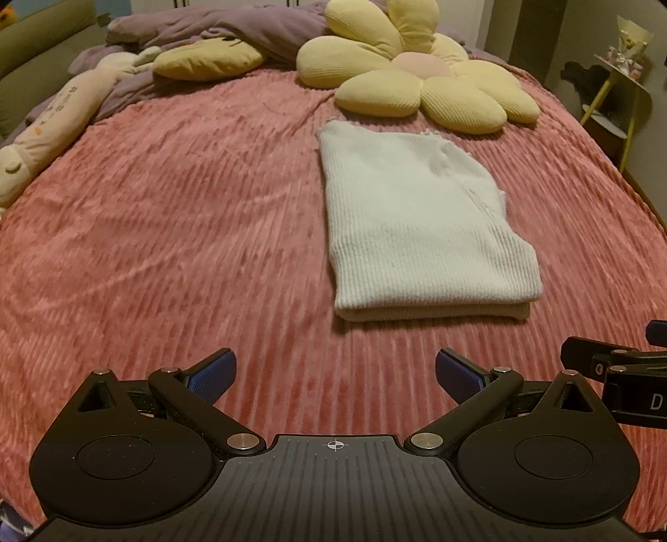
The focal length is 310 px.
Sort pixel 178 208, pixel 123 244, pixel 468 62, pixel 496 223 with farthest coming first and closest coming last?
1. pixel 468 62
2. pixel 178 208
3. pixel 123 244
4. pixel 496 223

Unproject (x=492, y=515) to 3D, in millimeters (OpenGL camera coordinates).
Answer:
(28, -42, -37)

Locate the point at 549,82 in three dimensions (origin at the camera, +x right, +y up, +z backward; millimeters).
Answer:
(2096, 1882, -2043)

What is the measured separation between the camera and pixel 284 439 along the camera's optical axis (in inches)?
2.49

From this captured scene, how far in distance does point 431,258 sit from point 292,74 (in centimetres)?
61.0

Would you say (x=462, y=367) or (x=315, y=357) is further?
(x=315, y=357)

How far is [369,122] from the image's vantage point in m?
0.472

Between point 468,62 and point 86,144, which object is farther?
point 468,62

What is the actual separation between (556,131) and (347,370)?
0.675 m

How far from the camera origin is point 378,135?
0.376m

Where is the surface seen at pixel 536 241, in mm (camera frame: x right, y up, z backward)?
(251, 42, -328)

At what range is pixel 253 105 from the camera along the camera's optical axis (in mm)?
525

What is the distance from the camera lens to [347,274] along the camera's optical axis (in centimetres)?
25.4

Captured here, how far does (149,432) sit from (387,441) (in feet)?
0.183

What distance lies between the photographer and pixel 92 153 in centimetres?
46.4

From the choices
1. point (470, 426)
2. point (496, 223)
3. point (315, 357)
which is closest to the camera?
point (470, 426)

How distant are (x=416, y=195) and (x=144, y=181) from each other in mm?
388

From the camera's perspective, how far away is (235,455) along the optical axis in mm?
58

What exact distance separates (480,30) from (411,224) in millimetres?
2177

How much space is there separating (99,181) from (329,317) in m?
0.465

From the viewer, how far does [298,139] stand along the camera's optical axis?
44.2 centimetres

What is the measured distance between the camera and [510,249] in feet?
0.852

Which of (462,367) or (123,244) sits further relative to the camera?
(123,244)
